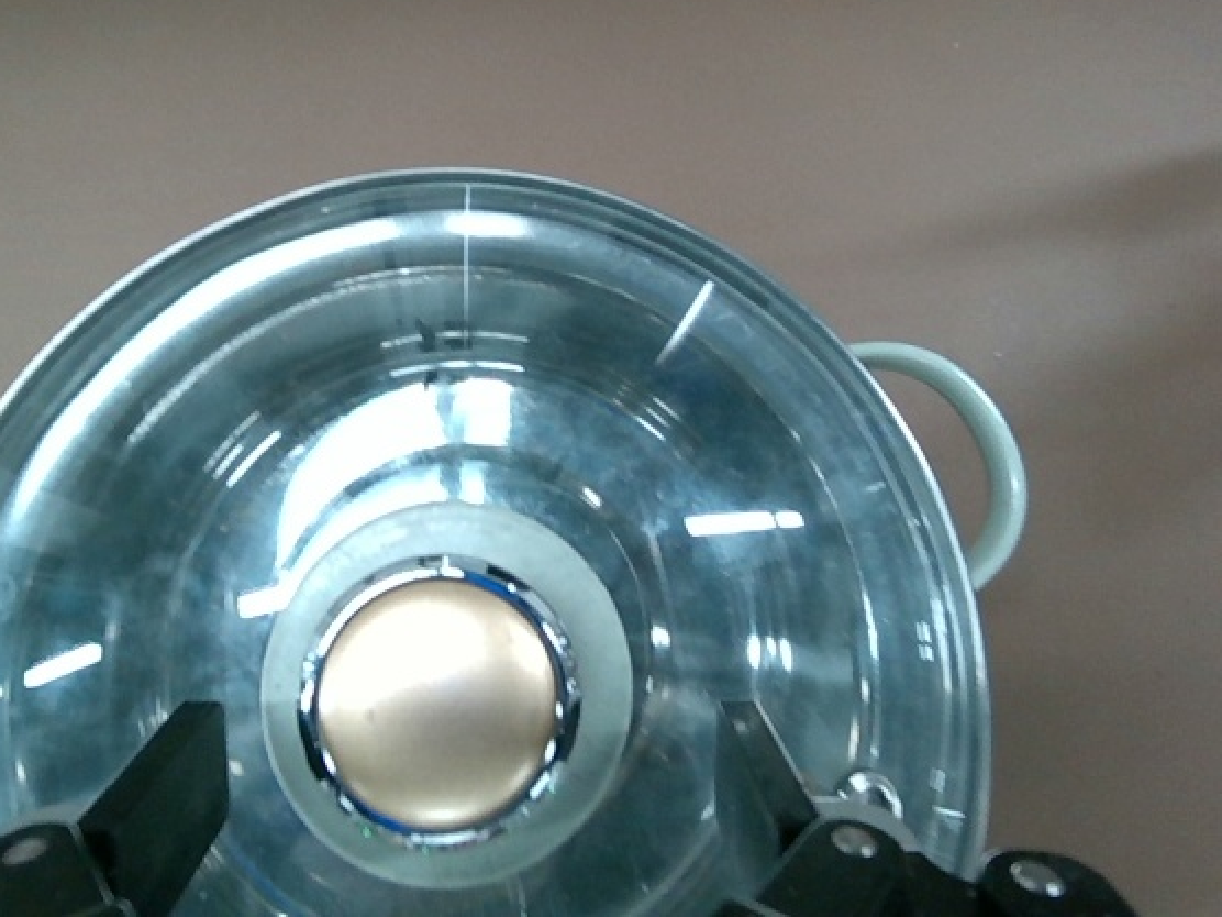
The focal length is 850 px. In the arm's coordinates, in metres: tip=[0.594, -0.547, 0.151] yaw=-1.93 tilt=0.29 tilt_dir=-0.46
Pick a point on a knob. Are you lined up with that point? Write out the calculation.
Knob: pixel (440, 691)
Spot straight below the gripper: (472, 720)
Offset right in the image ≈ -0.005 m
Offset up in the image ≈ 0.008 m
Image right, in the arm's axes = (cos(yaw), sin(yaw)) = (cos(-1.93), sin(-1.93)) = (-0.352, -0.936)
Image up, in the arm's axes = (-sin(yaw), cos(yaw)) = (0.936, -0.352)
Move = offset right × image right + offset up × image up = -0.005 × (-0.352, -0.936) + 0.008 × (0.936, -0.352) = (0.009, 0.002) m
Target = tip + move = (0.594, -0.547) + (0.009, 0.002) = (0.603, -0.545) m
Distance to move = √(0.009² + 0.002²) = 0.009 m
Lined up (within 0.02 m)? 0.009 < 0.02, so yes
